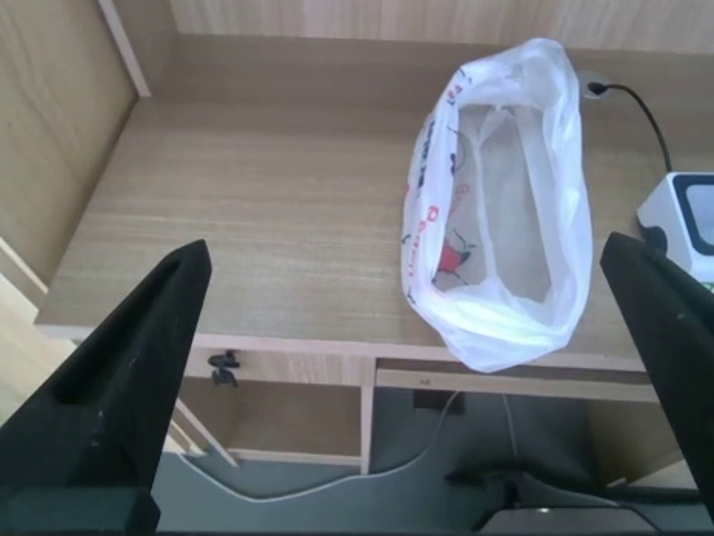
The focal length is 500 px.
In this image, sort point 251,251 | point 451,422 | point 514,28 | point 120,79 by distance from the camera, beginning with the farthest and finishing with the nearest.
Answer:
point 451,422, point 514,28, point 120,79, point 251,251

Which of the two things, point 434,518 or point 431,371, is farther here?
point 434,518

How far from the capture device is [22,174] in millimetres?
477

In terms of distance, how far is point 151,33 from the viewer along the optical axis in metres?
0.638

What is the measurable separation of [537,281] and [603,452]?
762 mm

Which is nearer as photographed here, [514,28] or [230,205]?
[230,205]

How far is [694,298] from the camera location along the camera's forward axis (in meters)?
0.101

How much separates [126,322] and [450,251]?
43.3cm

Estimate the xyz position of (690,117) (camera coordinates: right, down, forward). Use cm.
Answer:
(41.4, -18.7, 64.6)

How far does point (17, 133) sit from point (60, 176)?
7.0 centimetres

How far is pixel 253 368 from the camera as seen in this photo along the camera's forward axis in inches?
21.81

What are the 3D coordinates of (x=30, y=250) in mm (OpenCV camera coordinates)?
(-320, -17, 497)

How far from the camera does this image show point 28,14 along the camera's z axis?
0.463 m

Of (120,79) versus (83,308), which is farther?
(120,79)

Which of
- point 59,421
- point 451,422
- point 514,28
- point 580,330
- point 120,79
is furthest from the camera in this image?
point 451,422

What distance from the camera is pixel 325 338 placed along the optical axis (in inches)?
18.07

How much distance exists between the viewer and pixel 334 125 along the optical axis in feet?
2.045

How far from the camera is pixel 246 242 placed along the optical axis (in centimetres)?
51.8

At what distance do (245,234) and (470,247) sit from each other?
0.747ft

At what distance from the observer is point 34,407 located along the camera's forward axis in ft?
0.257

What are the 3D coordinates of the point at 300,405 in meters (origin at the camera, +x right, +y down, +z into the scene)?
(-0.117, 0.278, 1.027)

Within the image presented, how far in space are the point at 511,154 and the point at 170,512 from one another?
944 mm

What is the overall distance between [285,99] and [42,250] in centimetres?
32.7
